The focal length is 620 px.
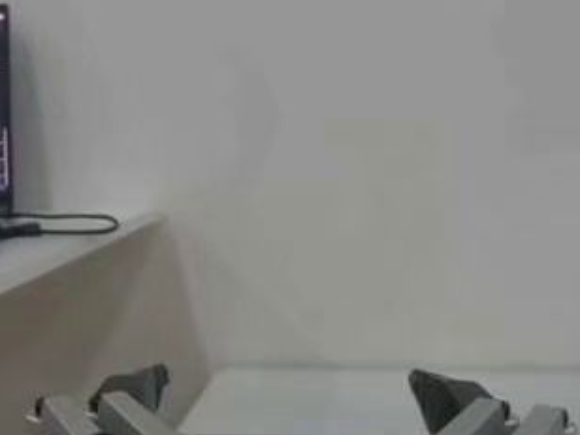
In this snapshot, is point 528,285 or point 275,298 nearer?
point 528,285

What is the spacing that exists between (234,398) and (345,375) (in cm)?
13.0

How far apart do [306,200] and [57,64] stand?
34.9 cm

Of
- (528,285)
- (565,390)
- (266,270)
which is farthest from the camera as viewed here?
(266,270)

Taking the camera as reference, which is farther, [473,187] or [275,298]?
[275,298]

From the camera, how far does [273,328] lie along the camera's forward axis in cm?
75.5

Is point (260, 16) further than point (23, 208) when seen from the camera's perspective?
No

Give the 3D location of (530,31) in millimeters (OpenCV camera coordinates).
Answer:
(248, -192, 651)

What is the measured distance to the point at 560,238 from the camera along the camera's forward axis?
2.221 ft

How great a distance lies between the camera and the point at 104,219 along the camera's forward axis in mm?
631

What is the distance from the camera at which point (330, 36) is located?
68.8 cm

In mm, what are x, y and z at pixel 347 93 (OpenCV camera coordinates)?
(63, -138, 694)

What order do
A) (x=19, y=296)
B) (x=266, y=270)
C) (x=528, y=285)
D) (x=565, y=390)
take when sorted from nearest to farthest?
(x=565, y=390) → (x=528, y=285) → (x=266, y=270) → (x=19, y=296)

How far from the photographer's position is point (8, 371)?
2.753 ft

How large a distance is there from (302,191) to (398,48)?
189mm

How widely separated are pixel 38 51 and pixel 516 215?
23.51 inches

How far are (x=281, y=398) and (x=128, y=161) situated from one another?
0.336 metres

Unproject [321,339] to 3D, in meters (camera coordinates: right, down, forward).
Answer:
(0.037, 0.147, 0.746)

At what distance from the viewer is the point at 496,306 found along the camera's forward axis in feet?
2.297

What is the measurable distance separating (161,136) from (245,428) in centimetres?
35.2

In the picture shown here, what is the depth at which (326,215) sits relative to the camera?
72.1 cm

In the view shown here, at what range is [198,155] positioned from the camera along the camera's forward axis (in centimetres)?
73.8

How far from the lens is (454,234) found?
69.7cm
